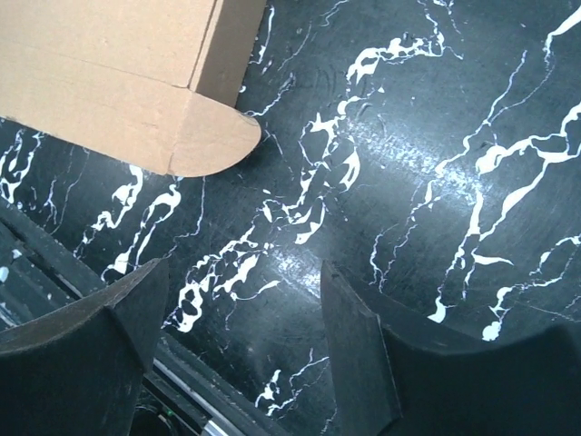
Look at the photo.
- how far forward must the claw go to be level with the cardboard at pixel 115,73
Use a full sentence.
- Counting only the direction the gripper points, the cardboard at pixel 115,73 is ahead of the jaw tips by 6.9 inches.
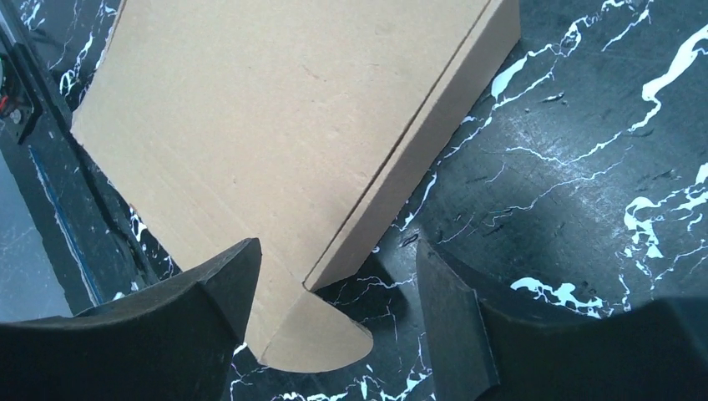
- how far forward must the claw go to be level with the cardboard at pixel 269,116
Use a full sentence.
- Counting only the direction the gripper points, the cardboard at pixel 269,116 is ahead of the jaw tips by 3.7 inches.
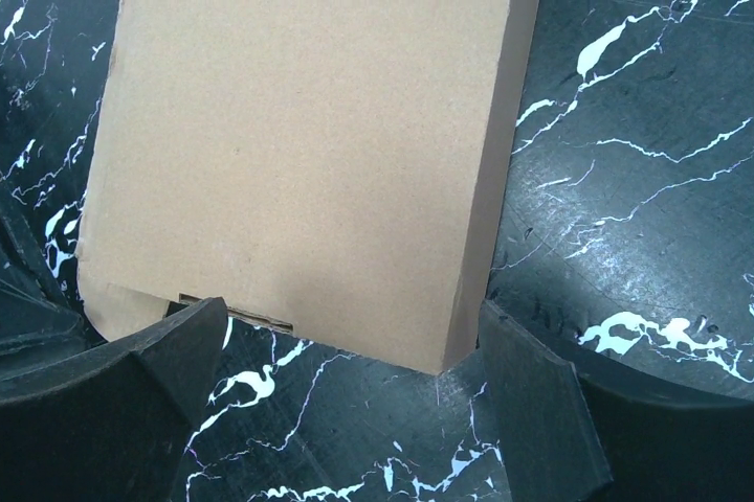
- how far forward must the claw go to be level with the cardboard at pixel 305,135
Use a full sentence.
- Counting only the direction the gripper points, the cardboard at pixel 305,135 is ahead of the jaw tips by 2.8 inches.
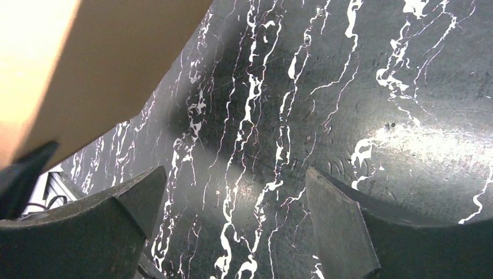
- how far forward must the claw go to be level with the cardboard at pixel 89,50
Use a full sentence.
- Counting only the direction the gripper points, the cardboard at pixel 89,50 is ahead of the jaw tips by 4.1 inches.
